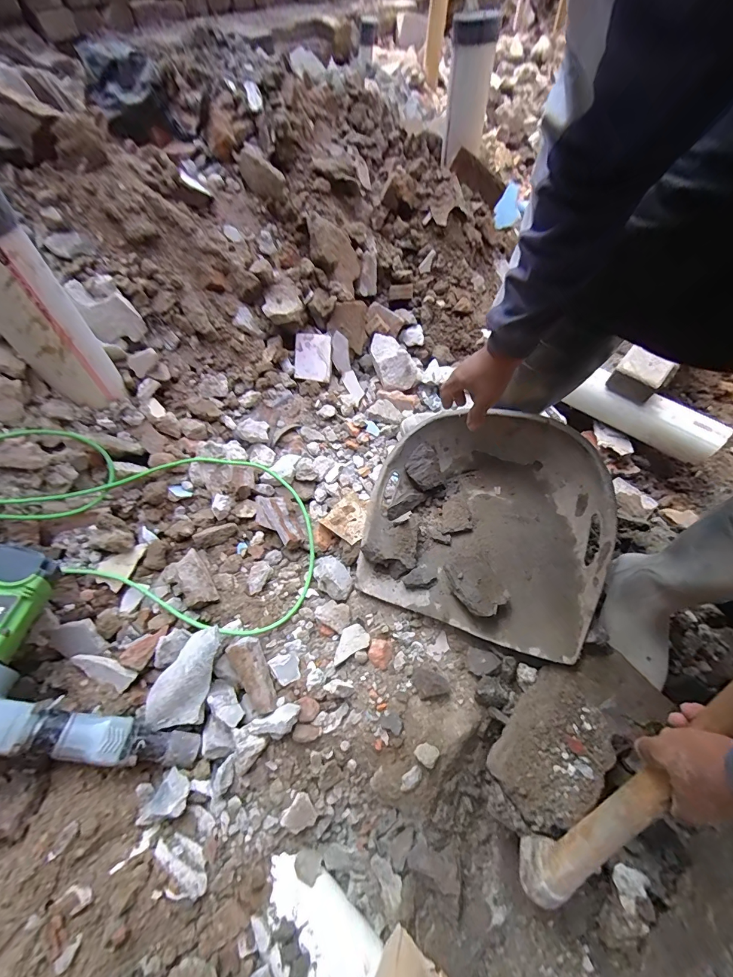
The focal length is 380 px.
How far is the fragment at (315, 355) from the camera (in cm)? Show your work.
Opposite edges: (312, 333), (312, 381)
True size ≈ 11.8 cm
Apparent size = 381 - 333 = 48 px
Distance from the camera = focal length × true size / apparent size = 380 × 11.8 / 48 = 93.4 cm
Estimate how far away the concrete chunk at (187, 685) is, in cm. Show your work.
Opposite edges: (196, 632), (173, 728)
True size ≈ 14.9 cm
Apparent size = √((196 - 173)² + (728 - 632)²) = 99 px
Distance from the camera = focal length × true size / apparent size = 380 × 14.9 / 99 = 57.2 cm
